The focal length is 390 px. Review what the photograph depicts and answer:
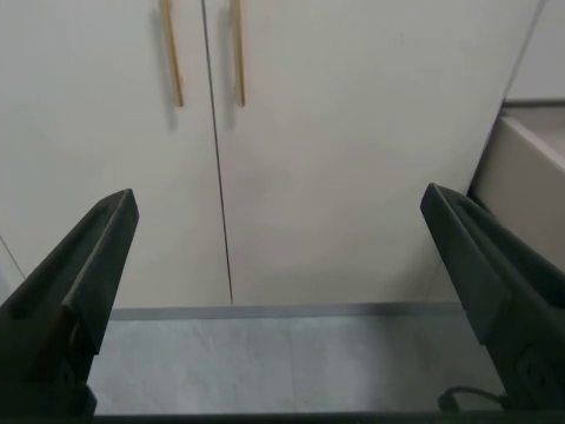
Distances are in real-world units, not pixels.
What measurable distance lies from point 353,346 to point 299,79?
0.595m

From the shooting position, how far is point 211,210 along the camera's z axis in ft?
2.123

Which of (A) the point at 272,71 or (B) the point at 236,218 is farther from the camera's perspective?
(B) the point at 236,218

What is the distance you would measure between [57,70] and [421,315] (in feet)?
2.862

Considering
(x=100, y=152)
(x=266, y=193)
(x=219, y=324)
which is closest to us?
(x=100, y=152)

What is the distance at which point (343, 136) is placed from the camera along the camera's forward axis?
58.0 centimetres

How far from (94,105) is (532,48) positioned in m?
0.589

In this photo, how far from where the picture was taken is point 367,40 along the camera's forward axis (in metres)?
0.499

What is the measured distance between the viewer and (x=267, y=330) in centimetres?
87.3

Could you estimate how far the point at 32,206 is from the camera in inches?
24.07

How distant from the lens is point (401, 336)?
88.2 centimetres

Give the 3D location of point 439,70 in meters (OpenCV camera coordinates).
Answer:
(0.209, -0.190, 0.532)

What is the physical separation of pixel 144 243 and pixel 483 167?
58.8 centimetres

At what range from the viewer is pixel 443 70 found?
0.533 metres

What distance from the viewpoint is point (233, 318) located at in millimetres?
890

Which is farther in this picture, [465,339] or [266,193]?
[465,339]

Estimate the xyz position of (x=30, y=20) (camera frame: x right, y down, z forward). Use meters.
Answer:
(-0.307, -0.233, 0.447)
